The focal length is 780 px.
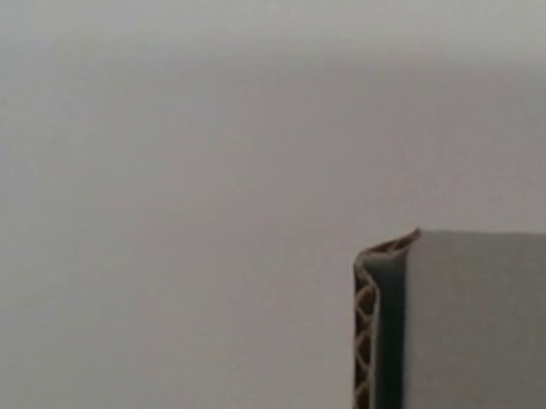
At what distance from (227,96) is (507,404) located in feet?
0.769

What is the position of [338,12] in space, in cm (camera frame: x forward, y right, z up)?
(31.9, 2.7, 7.6)

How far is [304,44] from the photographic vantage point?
30.7 centimetres

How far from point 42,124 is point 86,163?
0.066ft

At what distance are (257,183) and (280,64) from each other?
55 millimetres

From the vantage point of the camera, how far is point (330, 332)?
24.4 cm

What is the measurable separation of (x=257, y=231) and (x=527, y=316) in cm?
19.7

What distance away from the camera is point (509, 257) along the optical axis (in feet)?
0.225

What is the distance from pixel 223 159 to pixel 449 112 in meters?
0.093

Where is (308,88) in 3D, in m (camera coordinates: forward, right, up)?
(0.296, 0.014, 0.042)

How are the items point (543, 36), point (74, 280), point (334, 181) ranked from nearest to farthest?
point (74, 280) → point (334, 181) → point (543, 36)

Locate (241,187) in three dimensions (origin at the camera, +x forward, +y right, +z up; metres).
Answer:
(0.267, -0.010, 0.005)

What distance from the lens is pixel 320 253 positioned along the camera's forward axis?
0.852 feet

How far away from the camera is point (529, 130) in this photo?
12.09 inches

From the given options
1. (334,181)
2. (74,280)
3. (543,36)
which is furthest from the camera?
(543,36)

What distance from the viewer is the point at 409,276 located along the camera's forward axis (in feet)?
0.226

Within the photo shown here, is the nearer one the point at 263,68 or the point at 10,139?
the point at 10,139

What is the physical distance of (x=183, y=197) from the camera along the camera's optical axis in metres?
0.262

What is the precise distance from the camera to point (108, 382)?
225 mm

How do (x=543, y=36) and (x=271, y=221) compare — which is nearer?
(x=271, y=221)

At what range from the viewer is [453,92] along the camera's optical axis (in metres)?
0.309

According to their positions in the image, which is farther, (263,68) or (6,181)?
(263,68)

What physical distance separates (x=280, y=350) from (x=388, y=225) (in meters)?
0.062
